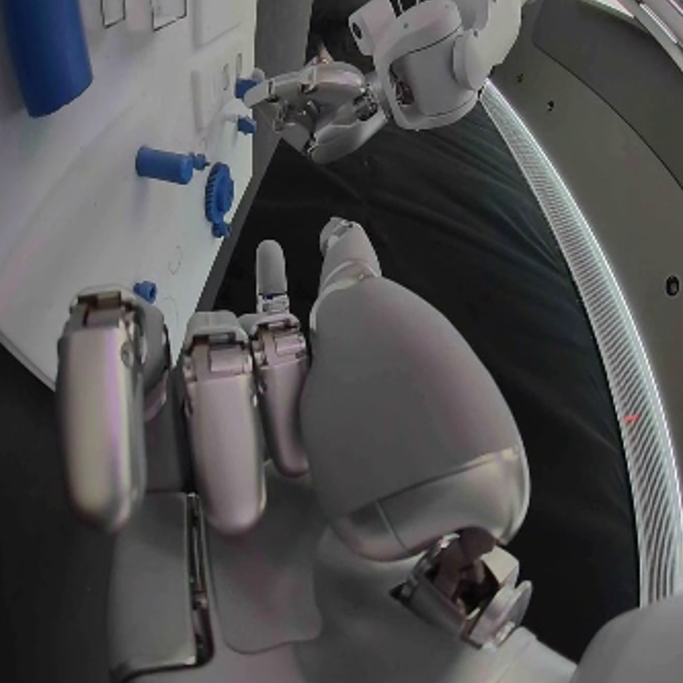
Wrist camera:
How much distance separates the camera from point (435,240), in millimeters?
1053 millimeters
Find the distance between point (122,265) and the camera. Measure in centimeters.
14.4 centimeters
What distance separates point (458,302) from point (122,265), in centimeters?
99.6 centimeters
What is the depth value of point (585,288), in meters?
1.126 meters
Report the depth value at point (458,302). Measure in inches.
37.6 inches
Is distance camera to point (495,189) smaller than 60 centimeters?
No
